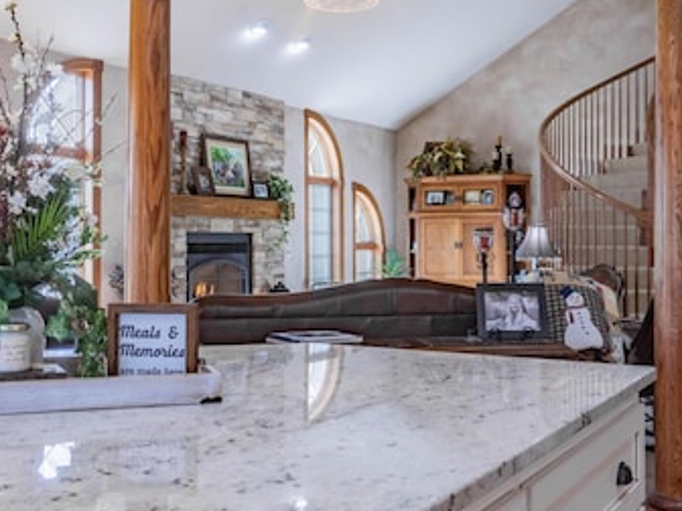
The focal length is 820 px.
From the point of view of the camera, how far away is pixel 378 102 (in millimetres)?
10063

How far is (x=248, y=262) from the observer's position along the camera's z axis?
8288 mm

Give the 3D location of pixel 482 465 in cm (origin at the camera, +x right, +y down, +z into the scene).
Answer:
(19, 28, 111)

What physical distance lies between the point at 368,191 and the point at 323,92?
184cm

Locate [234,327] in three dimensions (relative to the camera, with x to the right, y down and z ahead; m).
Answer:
(-0.44, 0.30, 3.41)

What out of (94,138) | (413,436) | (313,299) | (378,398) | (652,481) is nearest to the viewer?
(413,436)

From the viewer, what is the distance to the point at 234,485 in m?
1.01

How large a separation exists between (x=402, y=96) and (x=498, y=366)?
28.0ft

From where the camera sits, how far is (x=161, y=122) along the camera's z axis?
339 centimetres

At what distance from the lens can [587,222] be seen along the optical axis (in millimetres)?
7705

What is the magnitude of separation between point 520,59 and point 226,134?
4342 millimetres

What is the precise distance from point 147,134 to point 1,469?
2.46m

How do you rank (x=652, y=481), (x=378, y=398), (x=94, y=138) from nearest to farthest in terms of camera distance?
(x=378, y=398) < (x=652, y=481) < (x=94, y=138)

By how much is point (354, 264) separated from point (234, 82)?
10.2ft

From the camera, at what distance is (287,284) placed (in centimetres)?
891

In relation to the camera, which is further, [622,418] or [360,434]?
[622,418]

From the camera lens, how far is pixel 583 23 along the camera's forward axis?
10085 mm

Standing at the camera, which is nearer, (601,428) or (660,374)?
(601,428)

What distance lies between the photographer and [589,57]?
10077 millimetres

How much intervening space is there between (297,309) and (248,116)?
5250 millimetres

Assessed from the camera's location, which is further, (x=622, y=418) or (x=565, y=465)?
(x=622, y=418)

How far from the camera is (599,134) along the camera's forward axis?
365 inches

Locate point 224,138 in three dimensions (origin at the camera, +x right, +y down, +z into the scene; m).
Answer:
(-1.15, -1.15, 8.05)
